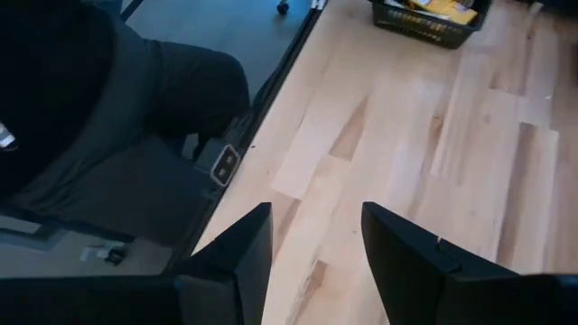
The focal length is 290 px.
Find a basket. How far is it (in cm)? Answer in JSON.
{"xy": [424, 27], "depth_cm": 41.5}
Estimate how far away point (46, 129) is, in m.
0.484
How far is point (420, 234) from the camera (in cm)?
7.8
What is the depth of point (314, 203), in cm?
35.8
